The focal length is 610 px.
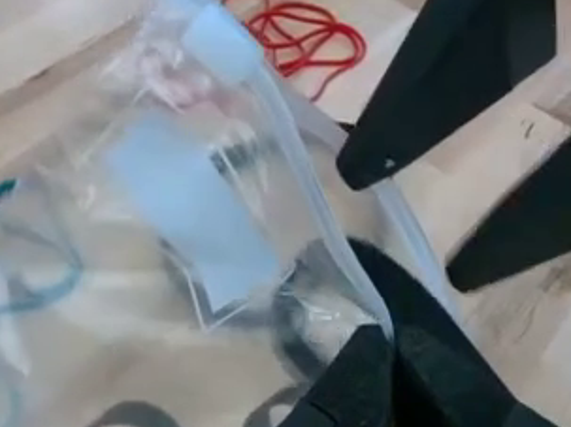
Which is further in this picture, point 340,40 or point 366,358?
point 340,40

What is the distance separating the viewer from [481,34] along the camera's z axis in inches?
5.38

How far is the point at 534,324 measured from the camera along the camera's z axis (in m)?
0.273

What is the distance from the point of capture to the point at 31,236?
0.291 metres

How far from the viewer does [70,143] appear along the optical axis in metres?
0.327

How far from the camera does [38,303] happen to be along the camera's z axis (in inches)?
10.72

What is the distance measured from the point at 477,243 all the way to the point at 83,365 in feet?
0.649

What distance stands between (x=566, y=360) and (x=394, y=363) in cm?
21.1

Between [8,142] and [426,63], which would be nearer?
[426,63]

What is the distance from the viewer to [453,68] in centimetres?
13.6

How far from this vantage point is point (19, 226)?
0.294 meters

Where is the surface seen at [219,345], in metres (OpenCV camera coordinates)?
(-0.028, 0.057, 0.264)

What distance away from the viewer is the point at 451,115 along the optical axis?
0.475 feet

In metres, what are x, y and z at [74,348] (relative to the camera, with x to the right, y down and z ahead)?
(-0.090, 0.058, 0.262)

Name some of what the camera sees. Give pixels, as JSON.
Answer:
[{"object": "clear zip bag", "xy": [149, 217]}]

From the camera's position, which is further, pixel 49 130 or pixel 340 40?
pixel 340 40

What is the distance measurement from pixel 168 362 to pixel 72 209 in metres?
0.093
